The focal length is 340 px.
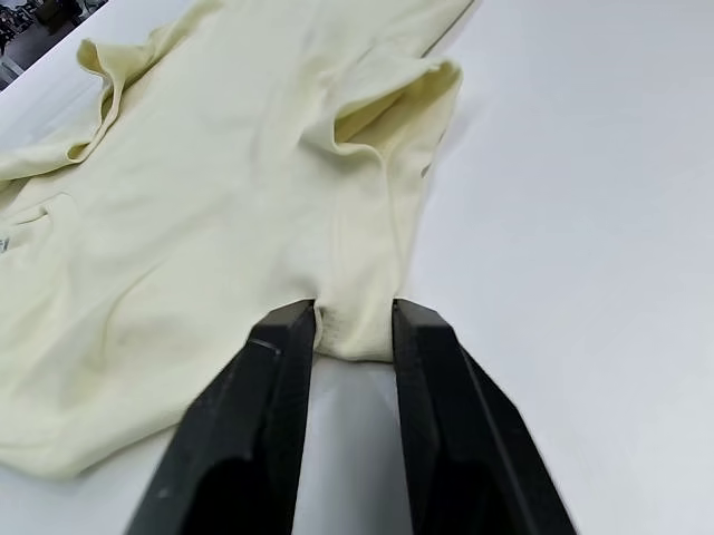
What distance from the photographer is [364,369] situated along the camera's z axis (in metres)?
0.103

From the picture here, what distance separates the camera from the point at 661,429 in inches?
3.06

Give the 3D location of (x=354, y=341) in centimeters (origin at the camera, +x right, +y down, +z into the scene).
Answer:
(-0.1, 1.6, 10.1)

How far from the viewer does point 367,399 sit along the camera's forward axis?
0.098m

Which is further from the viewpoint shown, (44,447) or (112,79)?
(112,79)

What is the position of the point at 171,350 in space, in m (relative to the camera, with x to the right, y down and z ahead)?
(-0.066, 0.023, 0.122)

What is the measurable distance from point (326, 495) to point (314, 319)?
0.046 m

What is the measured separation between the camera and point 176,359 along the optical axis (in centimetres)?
11.9

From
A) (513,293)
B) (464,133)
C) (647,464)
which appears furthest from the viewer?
(464,133)

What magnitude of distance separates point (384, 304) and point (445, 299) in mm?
19

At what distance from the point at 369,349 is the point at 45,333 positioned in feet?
0.483

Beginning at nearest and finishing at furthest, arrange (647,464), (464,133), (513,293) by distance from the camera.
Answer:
(647,464)
(513,293)
(464,133)

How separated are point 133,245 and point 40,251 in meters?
0.075

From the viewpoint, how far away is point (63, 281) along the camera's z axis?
6.44 inches

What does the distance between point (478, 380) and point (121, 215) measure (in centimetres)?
20.6

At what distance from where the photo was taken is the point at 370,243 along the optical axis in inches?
4.49

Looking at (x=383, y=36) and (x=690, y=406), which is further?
(x=383, y=36)

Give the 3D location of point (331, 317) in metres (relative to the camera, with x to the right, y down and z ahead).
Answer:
(-0.007, 0.009, 0.103)

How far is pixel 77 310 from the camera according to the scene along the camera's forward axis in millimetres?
146

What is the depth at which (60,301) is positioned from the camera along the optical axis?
0.156 metres

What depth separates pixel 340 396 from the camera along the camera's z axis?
0.331 feet

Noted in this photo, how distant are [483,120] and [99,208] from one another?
0.215 meters

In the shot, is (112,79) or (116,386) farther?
(112,79)
